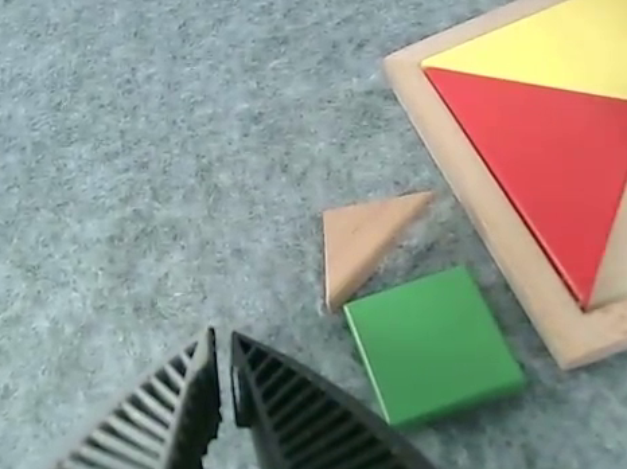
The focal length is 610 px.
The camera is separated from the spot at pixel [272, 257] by 7.4 in.
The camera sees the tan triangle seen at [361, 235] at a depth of 7.2 in.
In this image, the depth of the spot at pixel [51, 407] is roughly 6.9 in.
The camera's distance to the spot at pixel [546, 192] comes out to 7.1 in.
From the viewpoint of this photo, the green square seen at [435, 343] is 6.3 in away.
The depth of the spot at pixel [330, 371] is 6.6 in.
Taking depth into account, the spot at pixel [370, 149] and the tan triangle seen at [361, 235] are 1.4 in apart.
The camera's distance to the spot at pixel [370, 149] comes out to 8.1 in.
